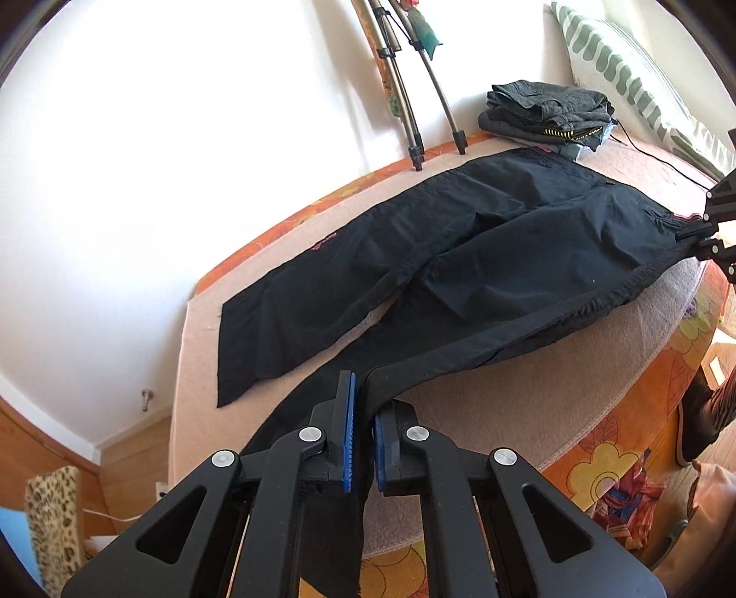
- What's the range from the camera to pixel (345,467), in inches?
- It's roughly 2.6in from the lens.
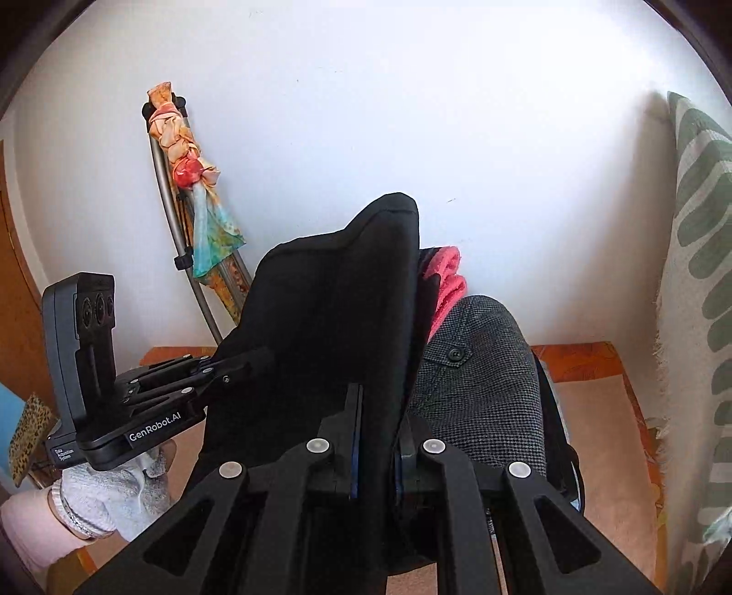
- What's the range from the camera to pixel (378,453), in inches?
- It's roughly 3.4in from the lens.
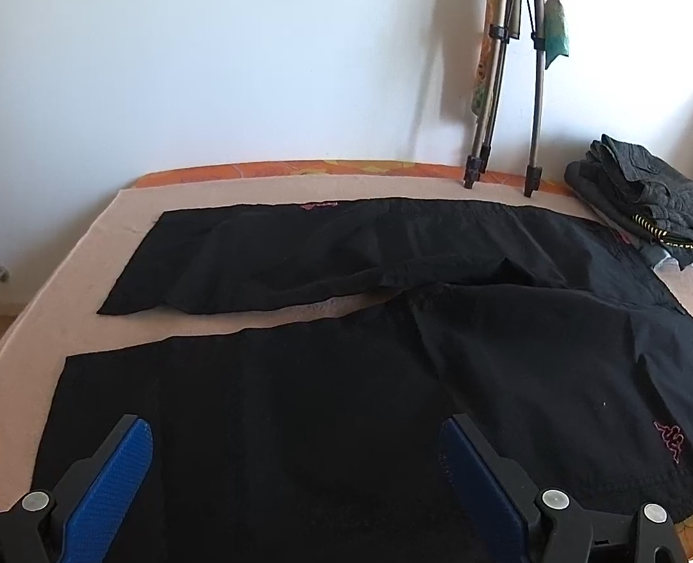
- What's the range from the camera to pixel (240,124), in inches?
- It's roughly 22.7in from the lens.
